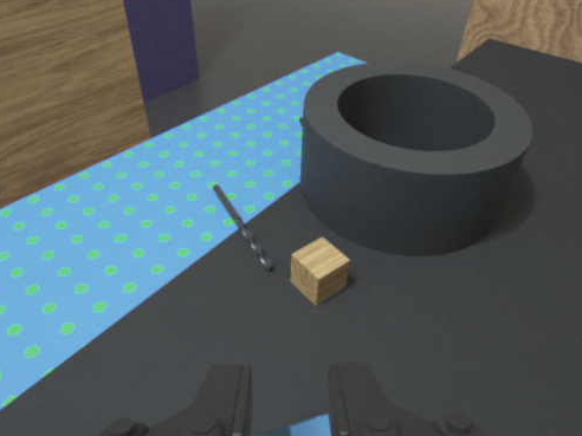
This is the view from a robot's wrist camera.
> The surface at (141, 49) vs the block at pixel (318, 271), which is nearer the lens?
block at pixel (318, 271)
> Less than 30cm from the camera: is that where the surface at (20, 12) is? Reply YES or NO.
NO
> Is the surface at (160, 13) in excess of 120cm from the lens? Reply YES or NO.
YES
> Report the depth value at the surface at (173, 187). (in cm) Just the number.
26.4
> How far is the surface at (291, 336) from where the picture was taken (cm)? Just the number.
19.0
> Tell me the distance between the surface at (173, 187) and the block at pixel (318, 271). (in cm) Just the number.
11.1
